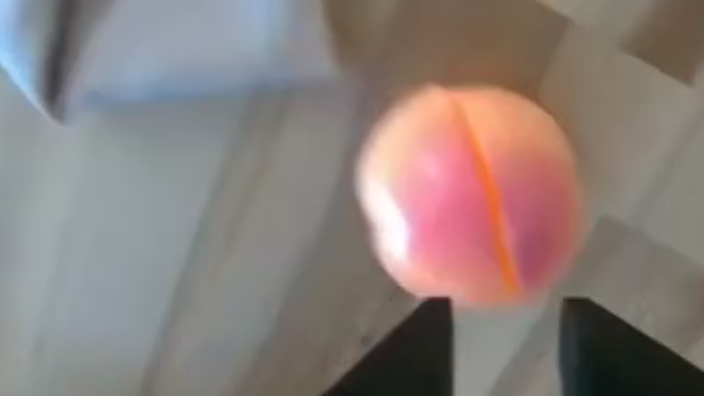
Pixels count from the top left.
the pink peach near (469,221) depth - 15.4 cm
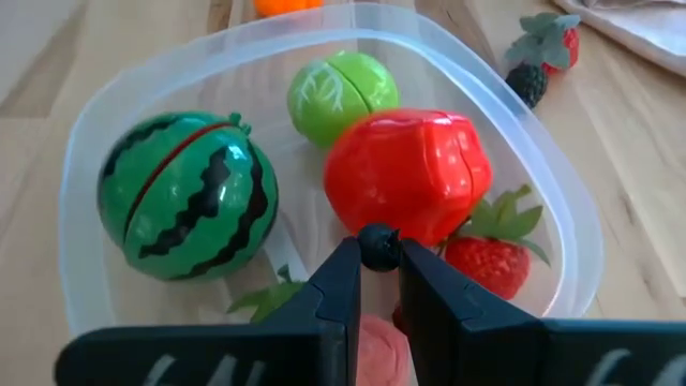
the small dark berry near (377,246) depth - 10.5 cm
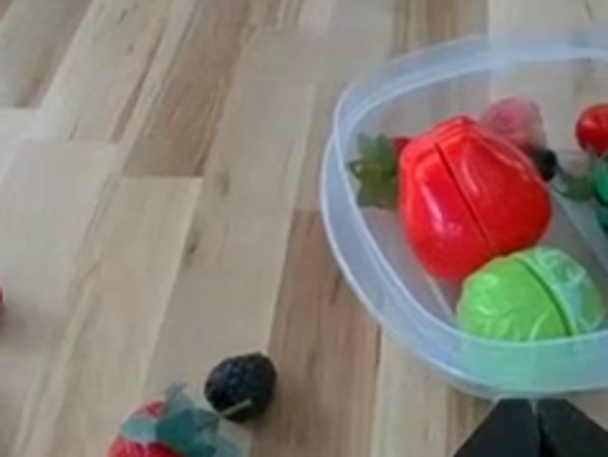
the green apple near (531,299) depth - 27.1 cm
